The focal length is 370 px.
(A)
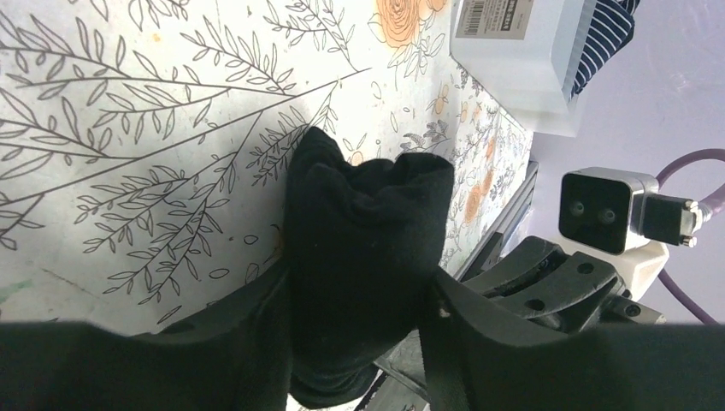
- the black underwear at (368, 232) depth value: 4.4 inches.
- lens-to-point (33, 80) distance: 2.8 inches.
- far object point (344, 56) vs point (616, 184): Point (616, 184).
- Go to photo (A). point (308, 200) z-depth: 4.6 inches.
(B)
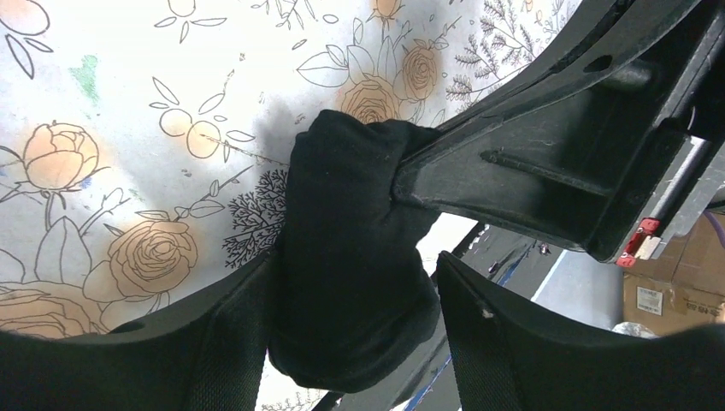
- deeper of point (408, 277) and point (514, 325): Point (408, 277).
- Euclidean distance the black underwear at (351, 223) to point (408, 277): 1.3 inches.
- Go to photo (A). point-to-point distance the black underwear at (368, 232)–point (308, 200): 0.9 inches.
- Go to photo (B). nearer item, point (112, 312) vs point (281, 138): Point (112, 312).
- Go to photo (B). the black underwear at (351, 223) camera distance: 4.9 inches.
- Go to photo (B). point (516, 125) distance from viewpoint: 5.1 inches.
